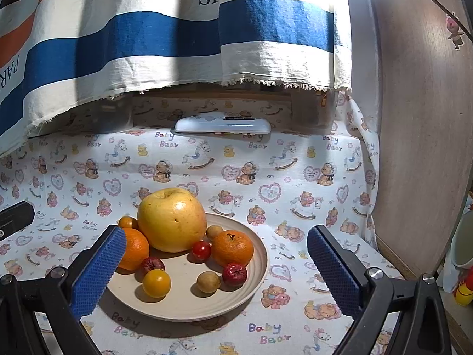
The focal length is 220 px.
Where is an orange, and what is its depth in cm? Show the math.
Position in the image: (232, 246)
Opposite edges: (211, 248), (253, 248)
Apparent span = 253 − 211 = 42 px
Real span ≈ 4.8 cm
Distance = focal length × real span / apparent span = 220 × 4.8 / 42 = 25.1 cm
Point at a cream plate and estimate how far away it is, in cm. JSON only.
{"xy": [184, 304], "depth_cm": 18.1}
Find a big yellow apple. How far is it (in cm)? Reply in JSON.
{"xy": [171, 217], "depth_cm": 23.6}
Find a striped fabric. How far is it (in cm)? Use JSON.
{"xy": [68, 16], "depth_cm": 20.8}
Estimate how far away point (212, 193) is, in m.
0.34
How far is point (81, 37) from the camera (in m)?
0.24
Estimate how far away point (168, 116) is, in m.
0.41
